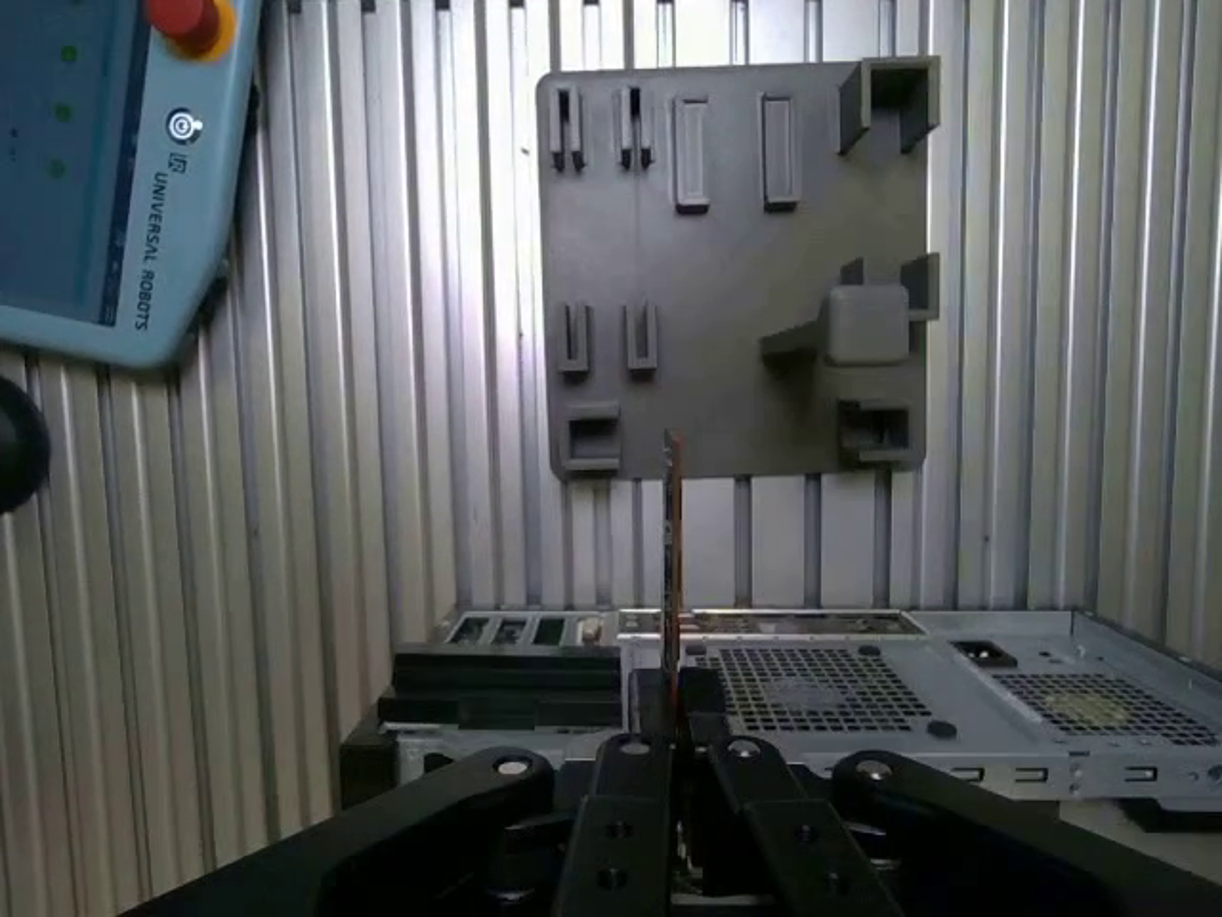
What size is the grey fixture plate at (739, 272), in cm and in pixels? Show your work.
True size ≈ 21.4 cm
Edges: (737, 67), (750, 472)
Size in the image = sqrt((750 - 737)^2 + (472 - 67)^2) = 405 px
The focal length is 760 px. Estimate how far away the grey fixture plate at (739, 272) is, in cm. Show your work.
Distance from the camera = focal length * true size / size in the image = 760 * 21.4 / 405 = 40.2 cm
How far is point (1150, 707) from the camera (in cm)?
32.0
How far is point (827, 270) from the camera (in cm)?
40.4
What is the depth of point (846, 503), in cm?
42.2
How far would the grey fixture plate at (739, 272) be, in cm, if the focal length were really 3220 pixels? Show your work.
Distance from the camera = focal length * true size / size in the image = 3220 * 21.4 / 405 = 170.1 cm
